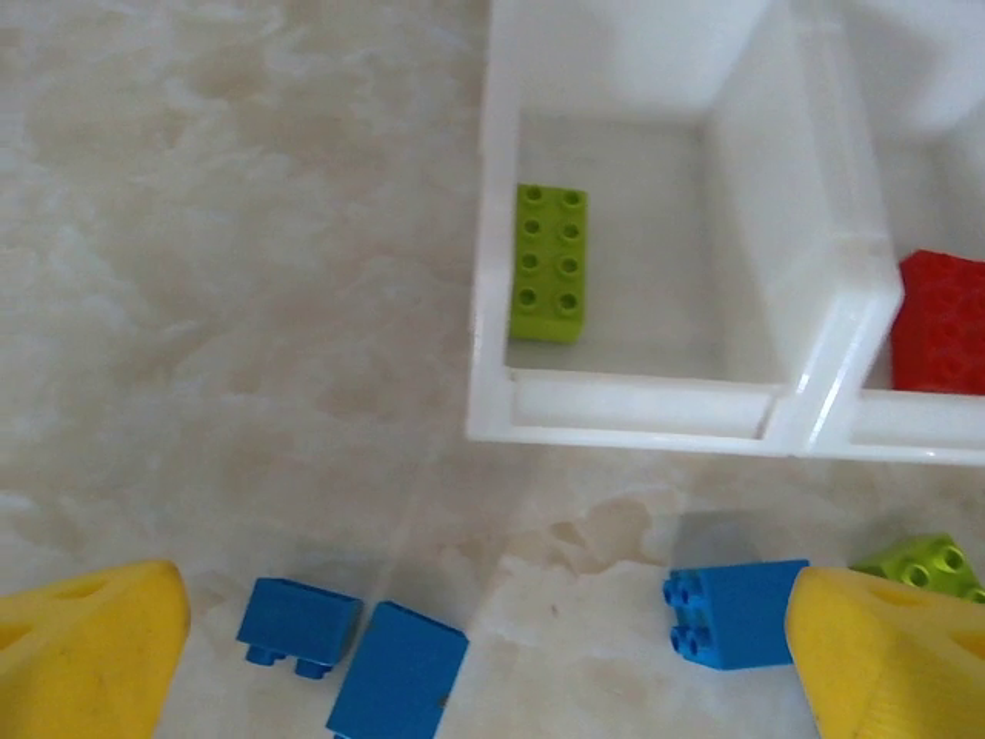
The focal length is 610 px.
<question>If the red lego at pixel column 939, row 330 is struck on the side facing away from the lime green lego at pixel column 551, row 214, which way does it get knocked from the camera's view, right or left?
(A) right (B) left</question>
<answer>B</answer>
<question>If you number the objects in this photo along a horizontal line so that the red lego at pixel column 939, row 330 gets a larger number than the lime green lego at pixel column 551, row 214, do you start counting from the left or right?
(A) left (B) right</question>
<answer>A</answer>
